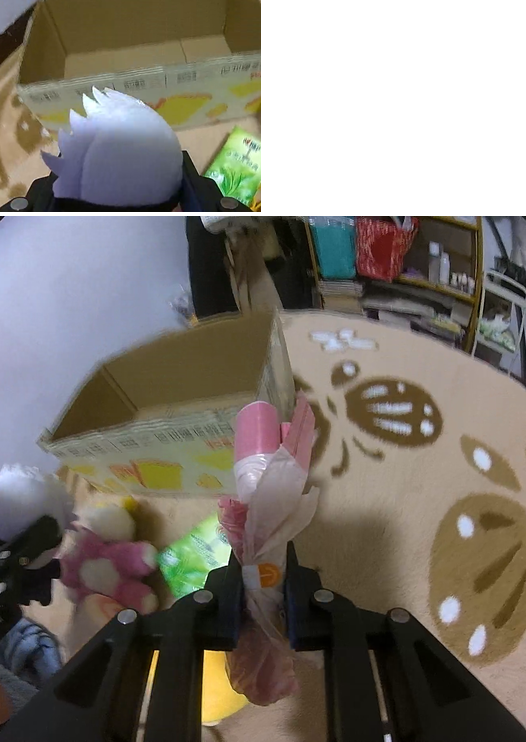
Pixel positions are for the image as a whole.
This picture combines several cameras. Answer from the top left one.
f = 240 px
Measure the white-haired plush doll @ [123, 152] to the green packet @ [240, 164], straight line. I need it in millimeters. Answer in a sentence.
Measured in 3D, the distance from the white-haired plush doll @ [123, 152] to the green packet @ [240, 164] is 181 mm.
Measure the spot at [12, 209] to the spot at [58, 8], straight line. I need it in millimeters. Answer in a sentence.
Measured in 3D, the distance from the spot at [12, 209] to the spot at [58, 8] is 279 mm.
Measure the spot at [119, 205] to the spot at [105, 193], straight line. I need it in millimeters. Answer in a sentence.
Measured in 3D, the distance from the spot at [119, 205] to the spot at [105, 193] is 7 mm.
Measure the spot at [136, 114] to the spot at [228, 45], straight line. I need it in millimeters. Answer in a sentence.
Measured in 3D, the distance from the spot at [136, 114] to the spot at [228, 45] is 305 mm.
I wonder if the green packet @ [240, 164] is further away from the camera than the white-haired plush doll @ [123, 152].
Yep.
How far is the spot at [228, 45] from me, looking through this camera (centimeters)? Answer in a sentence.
From the viewpoint of this photo, the spot at [228, 45] is 34.1 cm away.
